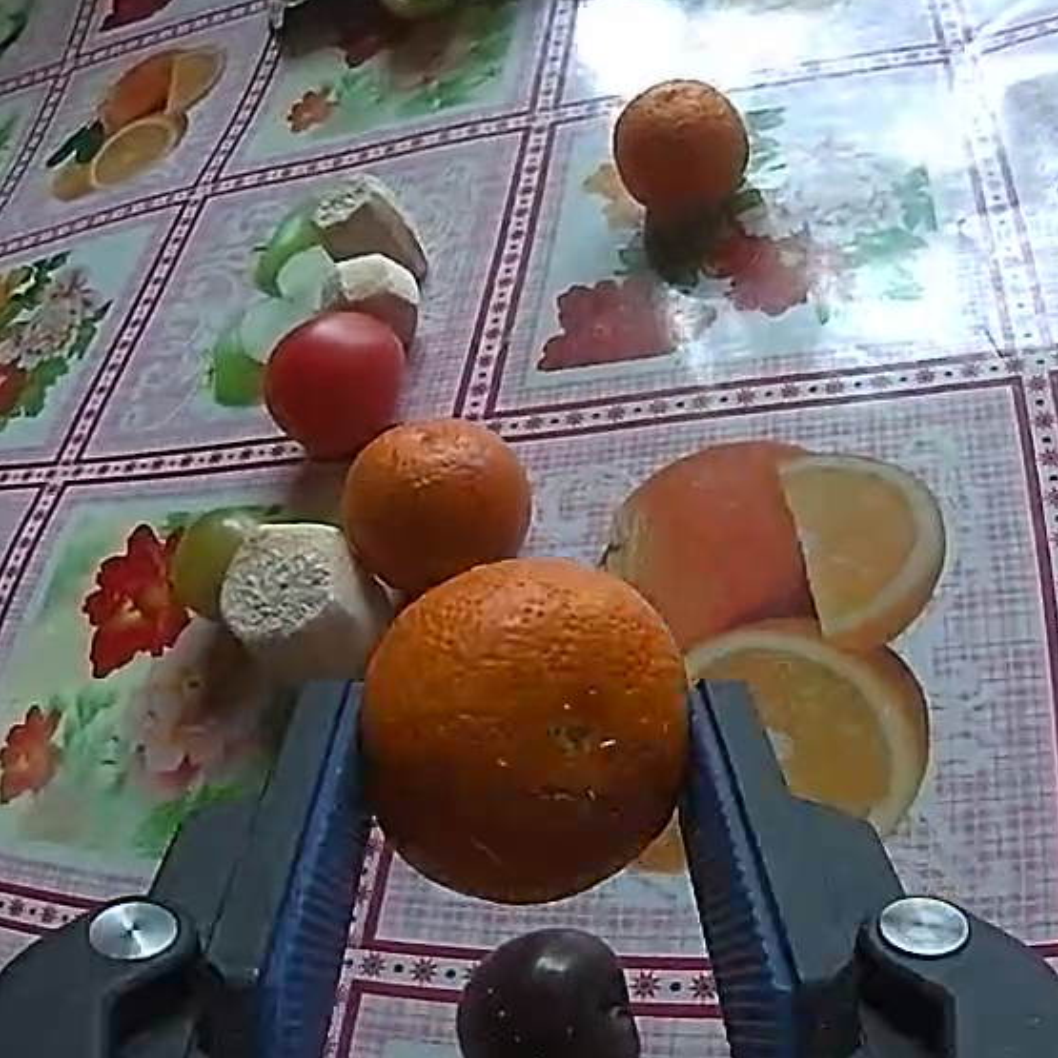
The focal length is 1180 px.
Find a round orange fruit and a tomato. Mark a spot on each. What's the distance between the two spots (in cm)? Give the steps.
Round orange fruit: at (681, 145), depth ≈ 27.9 cm
Tomato: at (332, 378), depth ≈ 26.3 cm
Difference across the image ≈ 9.9 cm
Depth difference = 27.9 − 26.3 = 1.6 cm
Distance = √(difference across the image² + depth difference²) = √(9.9² + 1.6²) = 10.0 cm
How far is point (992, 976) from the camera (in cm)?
7.2
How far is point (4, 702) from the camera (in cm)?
25.7
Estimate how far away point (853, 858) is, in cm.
9.0
